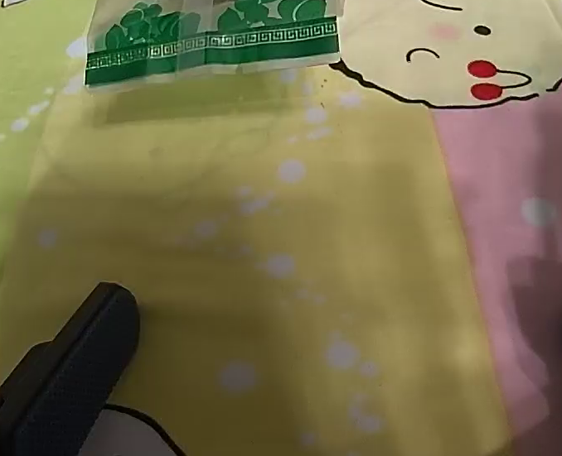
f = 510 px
- camera range to pixel (518, 73): 0.14m
- depth reading for pixel (20, 170): 0.14m
- closer to viewer pixel (46, 353) vs pixel (458, 117): pixel (46, 353)
- pixel (557, 243) depth from viewpoint: 0.11m
- pixel (21, 266) range from camera: 0.13m
